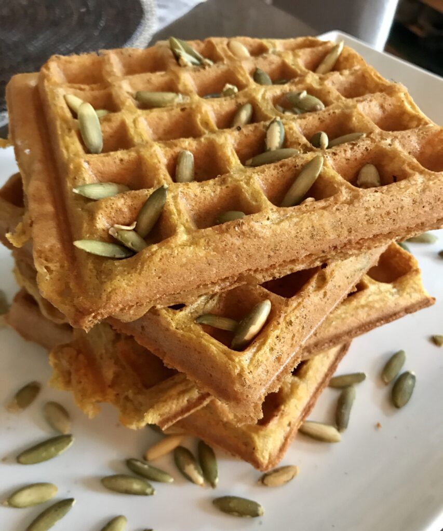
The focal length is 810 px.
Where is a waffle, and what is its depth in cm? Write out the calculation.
Location: (214, 171)
Edge pixels: (26, 191), (441, 152)
Span in the image = √((441 - 26)² + (191 - 152)²) = 417 px
True span ≈ 10.9 cm
Distance from the camera = focal length · true span / span in the image = 810 · 10.9 / 417 = 21.2 cm
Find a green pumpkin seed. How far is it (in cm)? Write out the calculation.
Location: (103, 248)
Edge pixels: (72, 242), (132, 254)
Span in the image = √((132 - 72)² + (254 - 242)²) = 61 px
True span ≈ 1.4 cm
Distance from the camera = focal length · true span / span in the image = 810 · 1.4 / 61 = 18.6 cm
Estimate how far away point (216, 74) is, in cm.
25.0
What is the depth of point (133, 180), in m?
0.214
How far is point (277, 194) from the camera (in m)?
0.212
